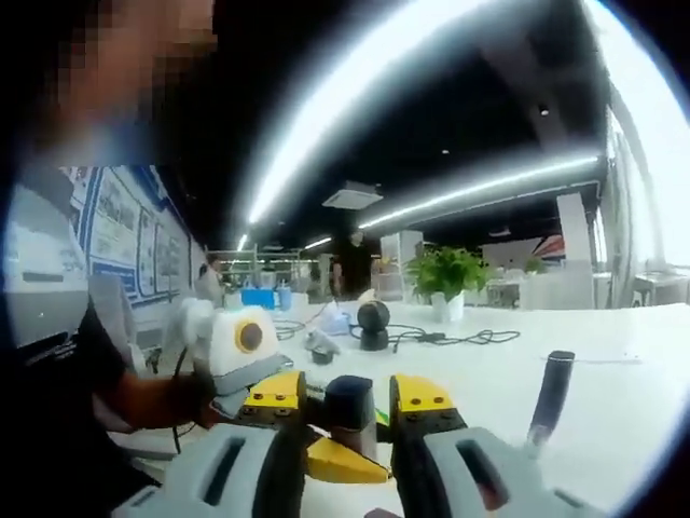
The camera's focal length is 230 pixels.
Q1. Quick one: the spot at (370,117) or the spot at (195,317), which is farther out from the camera?
A1. spot at (370,117)

Q2. I'm trying to figure out how much farther back the spot at (530,322) is than the spot at (203,370). Any idea? Use meters. Roughly is fine. Leave out the unit.
A2. 0.5

Q3. Is the camera more than 2 metres away from the spot at (515,164)?
A3. yep

Q4. How distant is the spot at (280,300) from the spot at (515,164)? Use meters. Roughly is fine. Leave out the unit.
A4. 3.8

Q5. I want to know how far the spot at (280,300) is from the camera. Use meters. Roughly is fine. Leave out the unit.
A5. 1.4

